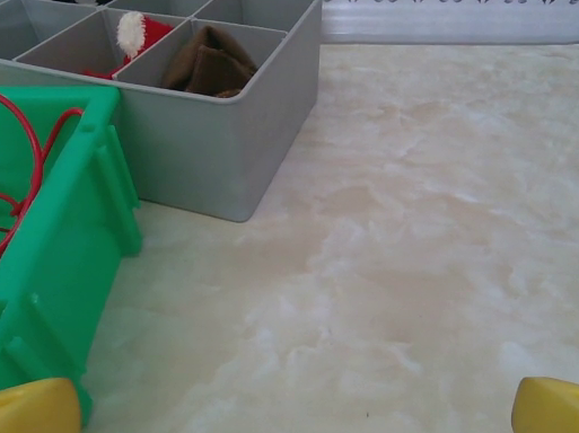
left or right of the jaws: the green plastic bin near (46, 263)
Left
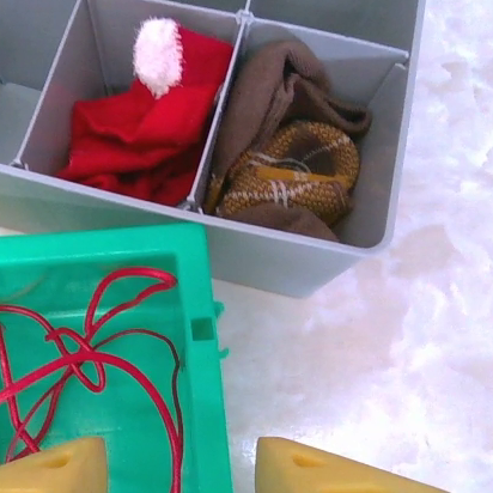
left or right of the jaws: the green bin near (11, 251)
Left
